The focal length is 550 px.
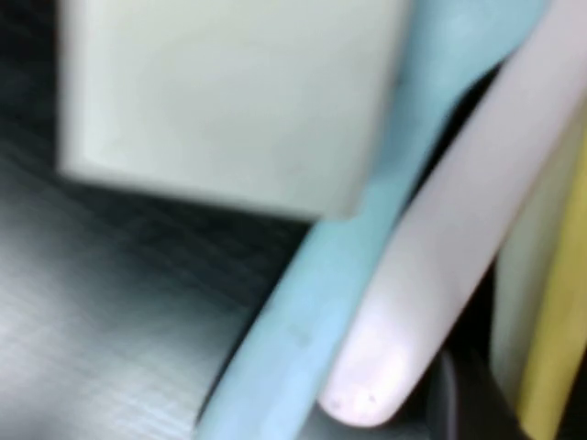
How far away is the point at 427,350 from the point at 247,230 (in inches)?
2.05

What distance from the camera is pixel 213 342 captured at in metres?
0.143

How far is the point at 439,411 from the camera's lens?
4.17 inches

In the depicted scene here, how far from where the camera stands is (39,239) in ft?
0.426

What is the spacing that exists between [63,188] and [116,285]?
2.7 centimetres

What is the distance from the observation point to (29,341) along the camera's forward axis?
5.56 inches

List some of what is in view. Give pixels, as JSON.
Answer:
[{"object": "pink handle", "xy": [431, 258]}, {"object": "blue fork", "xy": [367, 230]}]

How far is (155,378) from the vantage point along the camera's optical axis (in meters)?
0.148

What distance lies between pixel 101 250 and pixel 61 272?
0.011m

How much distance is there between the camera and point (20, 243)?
130mm

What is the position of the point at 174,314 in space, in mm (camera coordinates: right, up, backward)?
(-30, -21, -141)

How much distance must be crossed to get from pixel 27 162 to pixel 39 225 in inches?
0.59

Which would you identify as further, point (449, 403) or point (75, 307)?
point (75, 307)

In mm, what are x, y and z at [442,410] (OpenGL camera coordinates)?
(27, -32, -102)

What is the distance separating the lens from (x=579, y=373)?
107 mm

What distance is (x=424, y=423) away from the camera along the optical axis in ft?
0.510
